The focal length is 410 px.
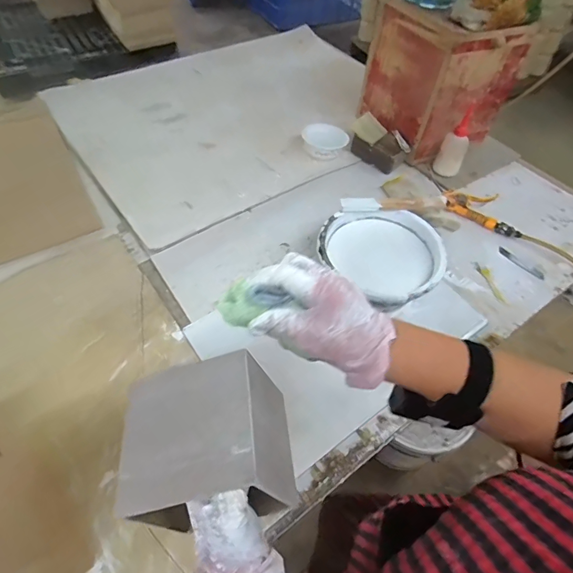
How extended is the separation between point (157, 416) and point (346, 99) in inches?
42.52

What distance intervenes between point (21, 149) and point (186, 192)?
1.02 m

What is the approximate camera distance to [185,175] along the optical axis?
3.042 feet

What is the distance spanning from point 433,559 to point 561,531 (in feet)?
0.26

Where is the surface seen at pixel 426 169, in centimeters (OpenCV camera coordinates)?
(34.0, -28.4, 96.7)

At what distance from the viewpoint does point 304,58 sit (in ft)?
4.18

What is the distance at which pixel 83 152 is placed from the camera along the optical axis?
0.95m

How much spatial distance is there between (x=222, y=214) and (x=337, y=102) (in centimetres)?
55.3

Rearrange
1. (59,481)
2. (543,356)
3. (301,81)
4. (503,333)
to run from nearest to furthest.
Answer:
(59,481)
(503,333)
(301,81)
(543,356)

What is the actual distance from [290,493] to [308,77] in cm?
116.3

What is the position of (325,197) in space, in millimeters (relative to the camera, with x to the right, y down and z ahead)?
(88, -200, 901)

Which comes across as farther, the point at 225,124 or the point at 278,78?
the point at 278,78

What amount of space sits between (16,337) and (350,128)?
82.1 centimetres

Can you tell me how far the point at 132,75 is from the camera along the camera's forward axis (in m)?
1.17

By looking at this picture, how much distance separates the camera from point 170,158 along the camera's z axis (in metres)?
0.96

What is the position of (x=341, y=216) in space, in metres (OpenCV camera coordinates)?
(0.104, -0.134, 0.762)

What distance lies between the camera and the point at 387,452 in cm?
115.8

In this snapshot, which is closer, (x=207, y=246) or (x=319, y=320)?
(x=319, y=320)

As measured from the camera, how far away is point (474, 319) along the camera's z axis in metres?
0.71

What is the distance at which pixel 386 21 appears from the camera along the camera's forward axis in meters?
0.90

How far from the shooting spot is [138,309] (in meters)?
0.72

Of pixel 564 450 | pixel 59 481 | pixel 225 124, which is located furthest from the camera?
pixel 225 124

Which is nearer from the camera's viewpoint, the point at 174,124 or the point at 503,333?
the point at 503,333
